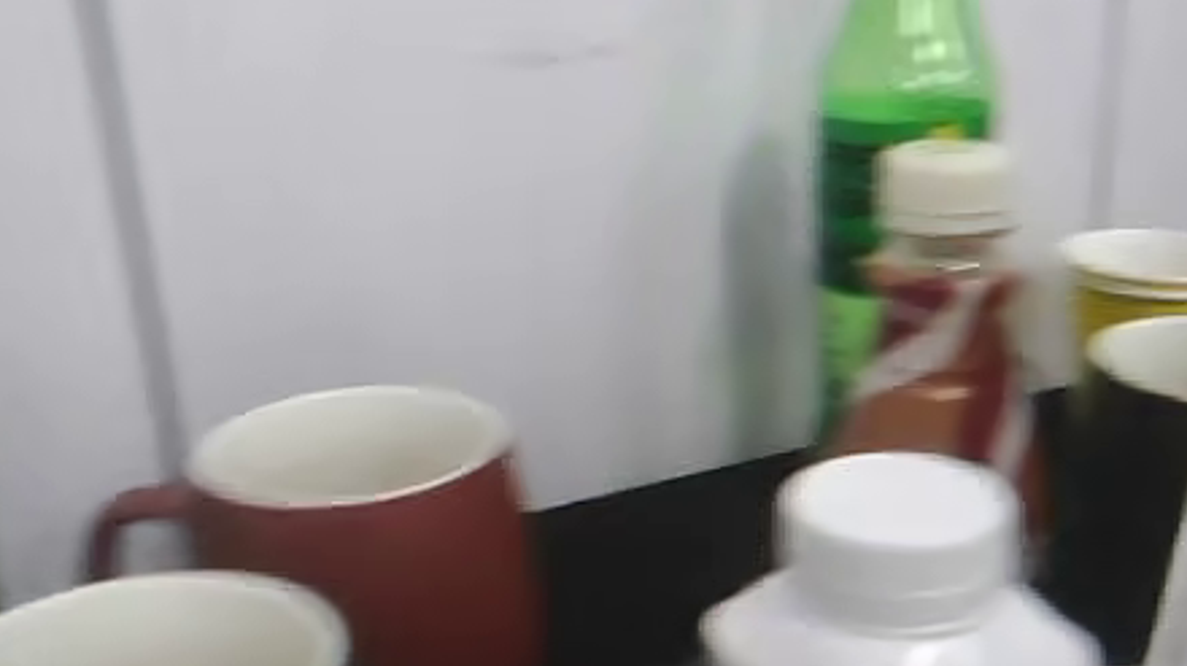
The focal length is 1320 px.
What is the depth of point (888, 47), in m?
0.415
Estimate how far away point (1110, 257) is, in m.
0.540
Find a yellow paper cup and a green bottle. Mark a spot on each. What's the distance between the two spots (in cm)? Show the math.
Yellow paper cup: at (1131, 270), depth: about 53.0 cm
Green bottle: at (910, 74), depth: about 41.4 cm
Gap across the image: about 11.6 cm
Depth gap = 53.0 - 41.4 = 11.6 cm
Straight-line distance = sqrt(gap across the image^2 + depth gap^2) = sqrt(11.6^2 + 11.6^2) = 16.4 cm
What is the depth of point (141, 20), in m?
0.373
